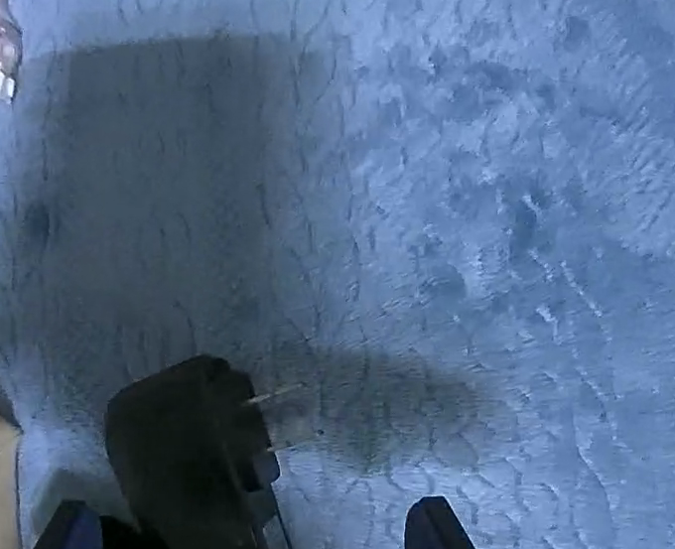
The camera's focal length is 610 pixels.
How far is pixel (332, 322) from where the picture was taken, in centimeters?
15.6
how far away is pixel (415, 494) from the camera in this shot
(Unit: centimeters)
14.7
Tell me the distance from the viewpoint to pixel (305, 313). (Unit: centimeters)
15.8
